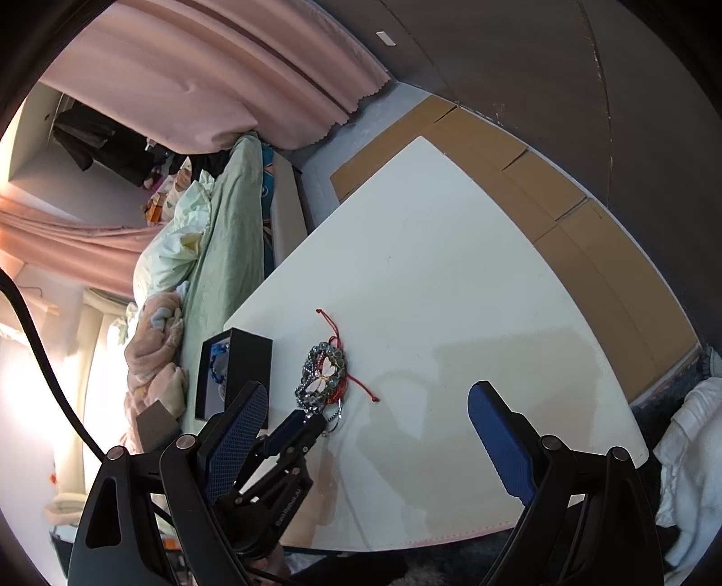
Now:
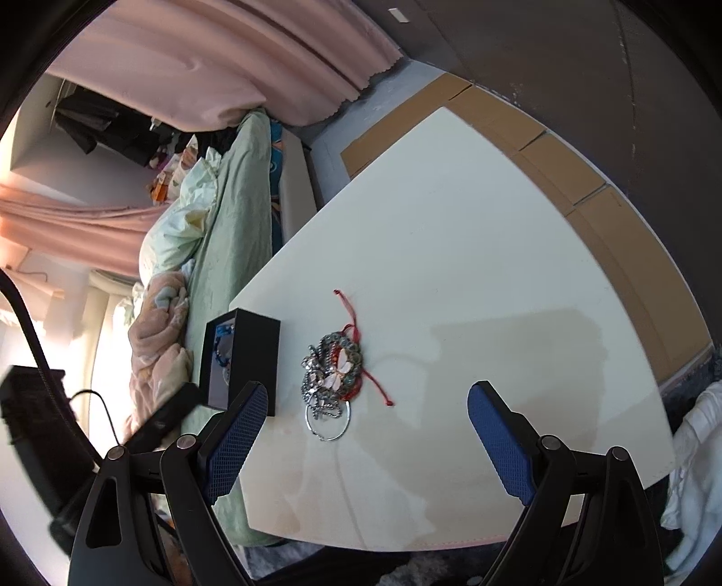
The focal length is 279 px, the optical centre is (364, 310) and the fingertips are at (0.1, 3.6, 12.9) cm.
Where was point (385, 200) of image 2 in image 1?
[367, 226]
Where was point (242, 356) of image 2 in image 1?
[237, 372]
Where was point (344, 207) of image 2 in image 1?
[332, 231]
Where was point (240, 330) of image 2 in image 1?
[234, 348]
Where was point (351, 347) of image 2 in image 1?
[336, 353]
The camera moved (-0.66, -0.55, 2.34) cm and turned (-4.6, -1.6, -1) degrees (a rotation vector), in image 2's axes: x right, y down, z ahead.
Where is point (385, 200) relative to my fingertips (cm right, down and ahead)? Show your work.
Same point in image 1: (367, 226)
Lens distortion: small
Corrected for the turn = (367, 226) rotated by (4.6, 1.6, 1) degrees = (377, 201)
Disparity in x = 377 - 385 = -8 px, too small to triangulate
Depth by eye ~ 25.2 cm
Right of the camera ~ 2.0 cm
Down from the camera ~ -10.5 cm
From the fingertips = (right, down, depth) - fingertips = (2.0, -10.5, 25.2) - (0.1, 3.6, 12.9) = (1.9, -14.1, 12.3) cm
Between the fingers? no
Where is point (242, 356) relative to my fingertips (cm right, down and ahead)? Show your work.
Same point in image 1: (237, 372)
Lens distortion: too large to triangulate
Depth by eye ~ 27.0 cm
Right of the camera ~ -12.9 cm
Down from the camera ~ 4.9 cm
From the fingertips = (right, down, depth) - fingertips = (-12.9, 4.9, 27.0) - (0.1, 3.6, 12.9) = (-13.0, 1.3, 14.1) cm
Between the fingers? no
